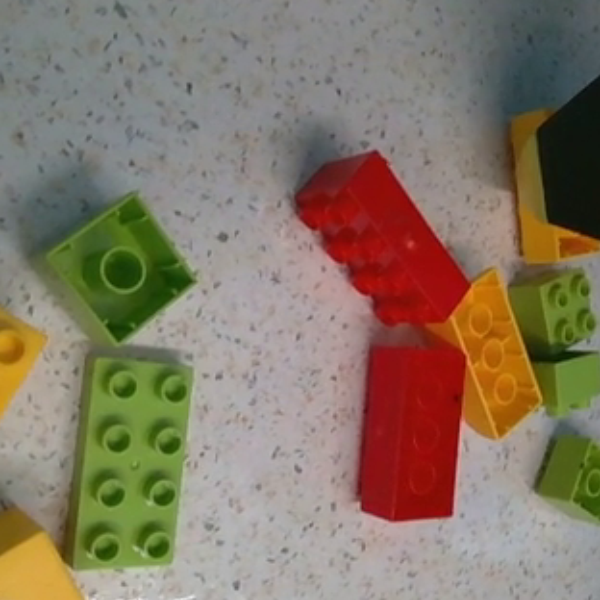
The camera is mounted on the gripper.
The span of the green lego located at [137, 400] along its longest direction is 6.3 cm.
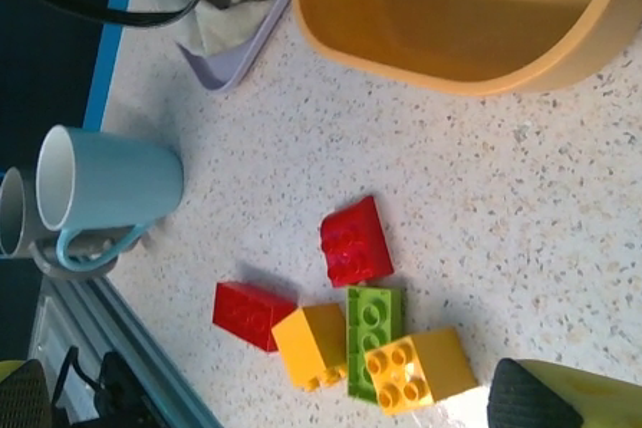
The span of the yellow-orange lego located at [422, 368] along its longest direction is 4.6 cm.
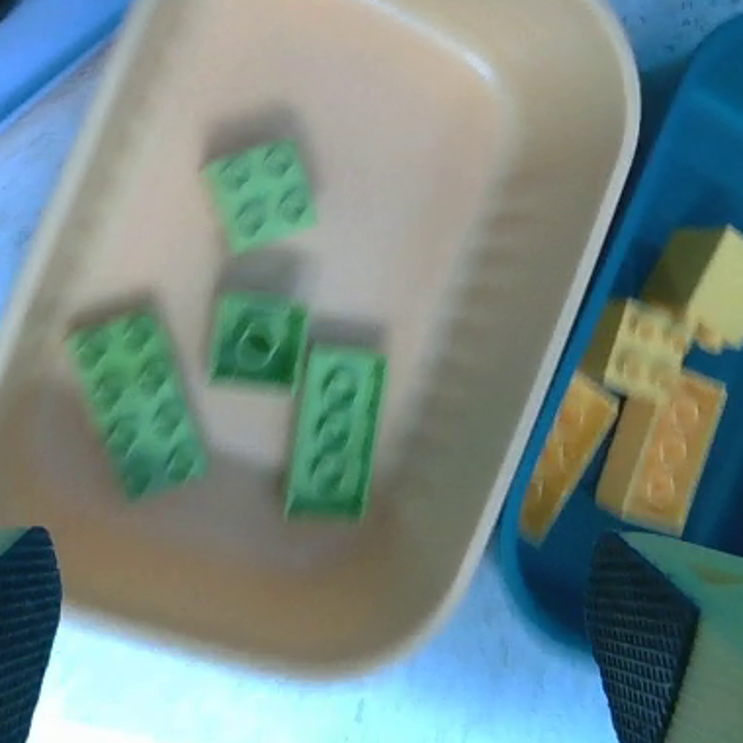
The span of the green brick located at [343, 378] along its longest direction is 6.4 cm.
